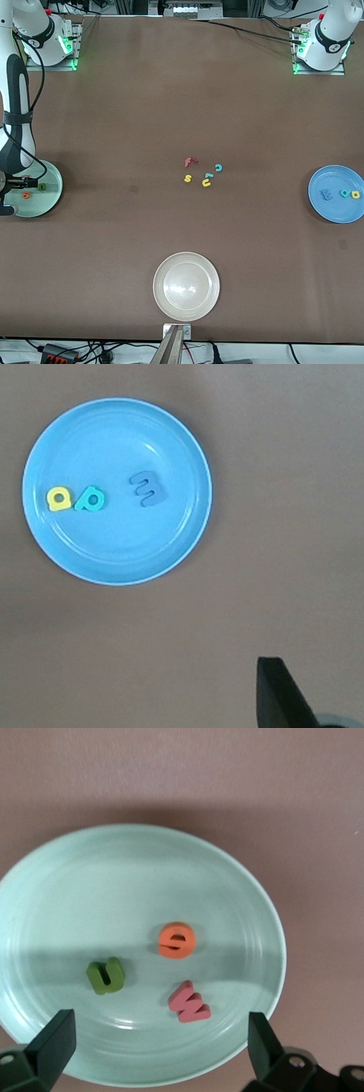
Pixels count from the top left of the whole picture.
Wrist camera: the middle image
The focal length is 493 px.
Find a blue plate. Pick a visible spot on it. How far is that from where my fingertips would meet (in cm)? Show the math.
Where the fingertips would meet: pixel (114, 668), depth ≈ 16.4 cm
Blue plate: pixel (116, 553), depth ≈ 54.0 cm
Forward = object depth - fingertip depth = 54.0 - 16.4 = 37.6 cm
Right of the fingertips ≈ -2.1 cm
Down from the fingertips ≈ 1.6 cm
Distance = √(forward² + right² + down²) = √(37.6² + (-2.1)² + 1.6²) = 37.7 cm
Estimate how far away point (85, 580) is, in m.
0.549
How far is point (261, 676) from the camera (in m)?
0.141
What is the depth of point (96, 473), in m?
0.531
